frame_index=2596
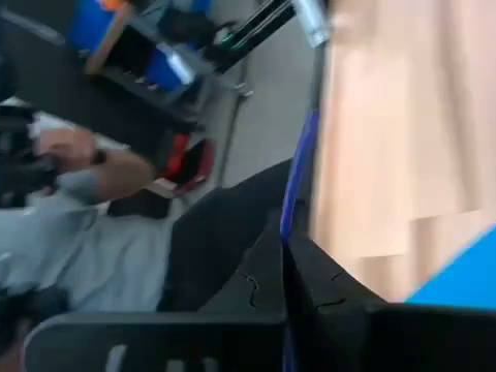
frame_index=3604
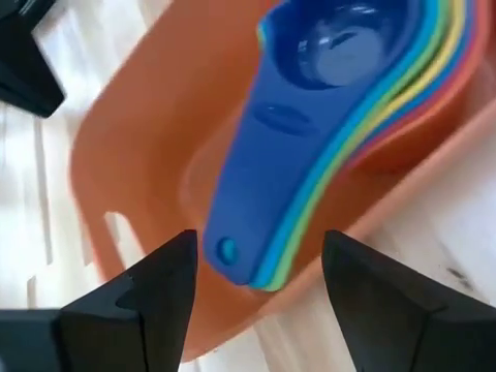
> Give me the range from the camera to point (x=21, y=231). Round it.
0.3 m
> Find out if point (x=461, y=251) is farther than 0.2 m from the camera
Nope
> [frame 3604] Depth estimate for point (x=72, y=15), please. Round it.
0.4 m
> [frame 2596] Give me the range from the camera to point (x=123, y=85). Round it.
2.6 m
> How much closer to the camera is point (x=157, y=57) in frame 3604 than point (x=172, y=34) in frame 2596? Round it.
0.4 m
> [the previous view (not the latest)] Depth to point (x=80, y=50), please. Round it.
2.5 m
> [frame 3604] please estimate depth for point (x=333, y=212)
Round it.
0.2 m
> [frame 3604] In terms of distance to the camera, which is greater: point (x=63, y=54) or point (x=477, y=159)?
Point (x=63, y=54)
